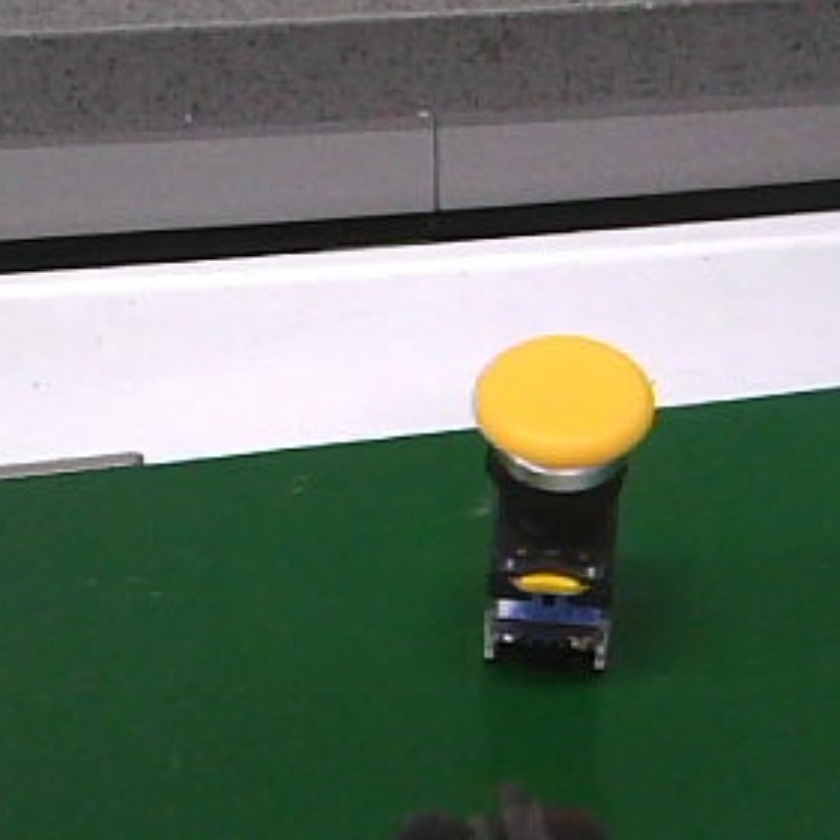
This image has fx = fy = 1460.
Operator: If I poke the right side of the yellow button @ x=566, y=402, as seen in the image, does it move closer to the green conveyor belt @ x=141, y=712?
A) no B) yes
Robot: B
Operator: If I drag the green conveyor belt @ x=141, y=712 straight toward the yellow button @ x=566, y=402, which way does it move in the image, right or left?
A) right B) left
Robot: A
